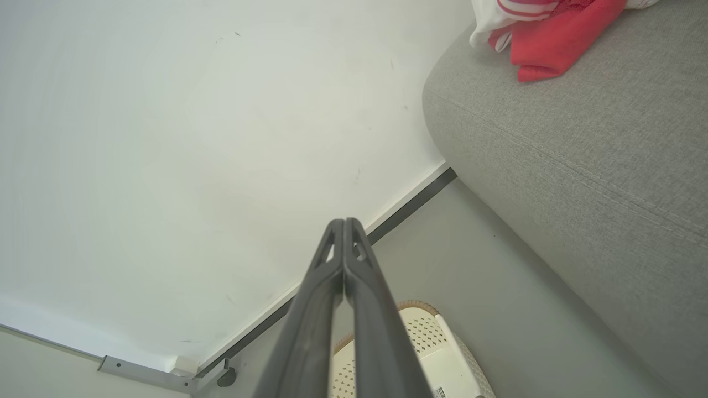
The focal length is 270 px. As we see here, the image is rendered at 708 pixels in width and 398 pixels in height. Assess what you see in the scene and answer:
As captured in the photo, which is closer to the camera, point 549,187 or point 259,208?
point 549,187

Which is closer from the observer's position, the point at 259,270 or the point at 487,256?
the point at 487,256

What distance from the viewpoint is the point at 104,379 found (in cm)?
76.5

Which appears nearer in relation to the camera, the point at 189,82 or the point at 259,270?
the point at 189,82

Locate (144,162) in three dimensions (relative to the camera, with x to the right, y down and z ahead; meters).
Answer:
(-0.476, -0.131, 0.600)

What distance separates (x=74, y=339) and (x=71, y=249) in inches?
12.26

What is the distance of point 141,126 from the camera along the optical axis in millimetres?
560

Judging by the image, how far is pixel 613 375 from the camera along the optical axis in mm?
354

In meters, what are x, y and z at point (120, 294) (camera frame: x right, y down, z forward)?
(-0.701, 0.223, 0.786)

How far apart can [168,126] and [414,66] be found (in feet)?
1.789

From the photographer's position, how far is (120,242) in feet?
2.285

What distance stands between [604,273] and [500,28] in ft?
0.919

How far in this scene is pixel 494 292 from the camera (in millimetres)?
529

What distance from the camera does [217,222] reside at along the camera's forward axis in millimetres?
712

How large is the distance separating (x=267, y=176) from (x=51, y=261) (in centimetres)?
64.2

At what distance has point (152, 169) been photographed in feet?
2.010

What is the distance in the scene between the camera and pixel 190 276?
79.1 cm
